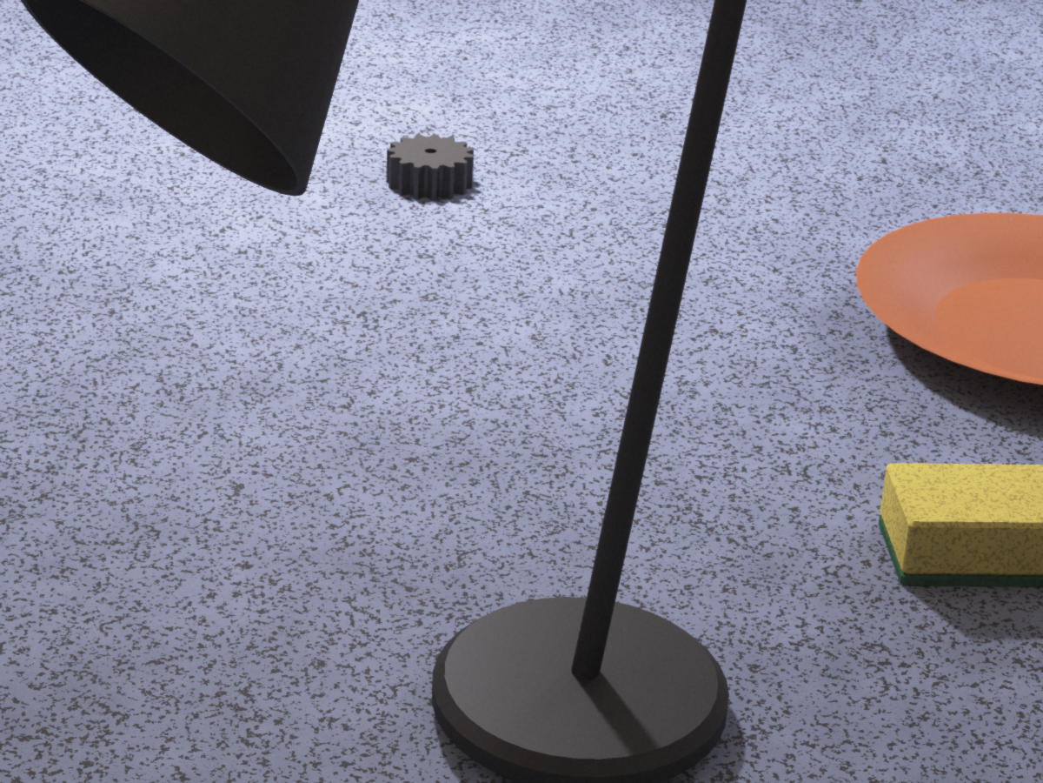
Q: The gear at x=429, y=167: less than 3m from camera? (Y/N)
A: Y
Q: delta depth the spot at pixel x=913, y=146 vs the spot at pixel x=466, y=655?
A: 0.56m
Q: Do you think the spot at pixel x=339, y=542 or the spot at pixel x=455, y=279 is closer to the camera?
A: The spot at pixel x=339, y=542
Q: How far does the camera sit from the spot at pixel x=265, y=10?
A: 0.65m
Q: distance the gear at x=429, y=167 and the spot at pixel x=934, y=257
A: 0.31m
Q: Estimate how far from the lens the spot at pixel x=763, y=191 is.
A: 1.46m
Q: Can you estimate how far the spot at pixel x=455, y=279 is from the spot at pixel x=763, y=191?
A: 0.24m
Q: How far is the spot at pixel x=265, y=10 from the spot at pixel x=466, y=655?
A: 0.40m
